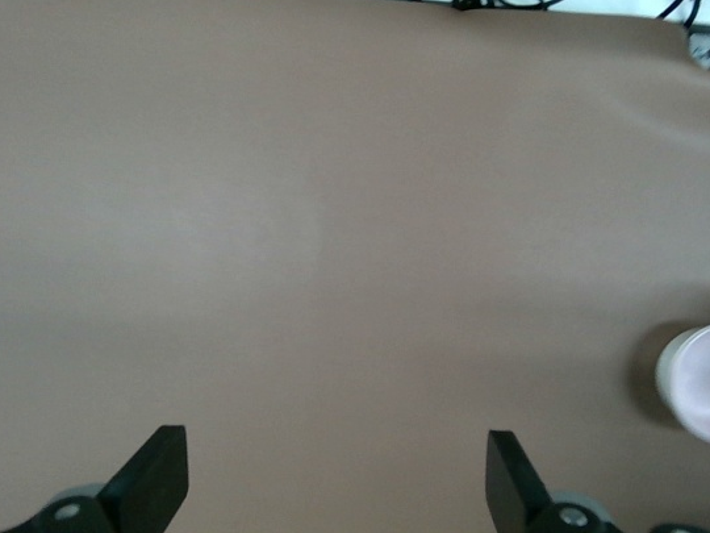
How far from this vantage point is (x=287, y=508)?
55.5 cm

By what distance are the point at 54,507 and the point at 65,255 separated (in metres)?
0.54

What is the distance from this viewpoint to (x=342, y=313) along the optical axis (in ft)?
1.82

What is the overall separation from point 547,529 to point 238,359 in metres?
0.49

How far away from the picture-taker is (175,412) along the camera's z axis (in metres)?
0.56

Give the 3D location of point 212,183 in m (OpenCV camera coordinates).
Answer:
(-0.157, -0.091, 0.565)

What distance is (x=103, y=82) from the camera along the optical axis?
1.884 feet

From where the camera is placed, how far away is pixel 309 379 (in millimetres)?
555

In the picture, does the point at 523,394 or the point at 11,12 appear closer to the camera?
the point at 523,394

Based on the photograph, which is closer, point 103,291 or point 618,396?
point 618,396

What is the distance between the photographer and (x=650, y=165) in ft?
1.75

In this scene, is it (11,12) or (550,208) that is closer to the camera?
(550,208)

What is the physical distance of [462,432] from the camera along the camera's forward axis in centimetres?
54.3

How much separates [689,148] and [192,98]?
542 millimetres

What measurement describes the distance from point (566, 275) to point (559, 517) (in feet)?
1.55

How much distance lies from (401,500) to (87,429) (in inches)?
14.03

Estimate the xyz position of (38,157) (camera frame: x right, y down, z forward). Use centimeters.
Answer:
(-35.6, -12.3, 57.9)

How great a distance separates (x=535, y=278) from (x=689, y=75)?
273mm

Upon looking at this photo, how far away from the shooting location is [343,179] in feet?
1.82

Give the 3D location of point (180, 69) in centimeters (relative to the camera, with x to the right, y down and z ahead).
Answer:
(-19.3, -21.9, 56.8)

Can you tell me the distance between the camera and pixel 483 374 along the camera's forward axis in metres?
0.54
